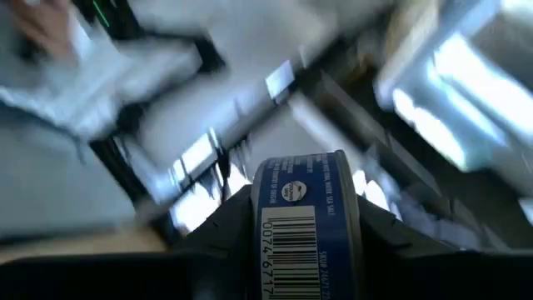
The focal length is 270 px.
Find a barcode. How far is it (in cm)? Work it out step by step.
Pixel: (287, 251)
Opposite edges: (260, 255), (316, 252)
Size in pixels = √((316 - 260)² + (255 - 252)²) = 56 px
True size ≈ 1.5 cm
Distance from the camera = focal length × true size / size in pixels = 270 × 1.5 / 56 = 7.2 cm
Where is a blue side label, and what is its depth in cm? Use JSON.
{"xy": [304, 218], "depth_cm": 7.6}
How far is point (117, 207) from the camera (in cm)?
56.4
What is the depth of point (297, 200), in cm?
8.0
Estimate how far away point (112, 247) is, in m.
0.462
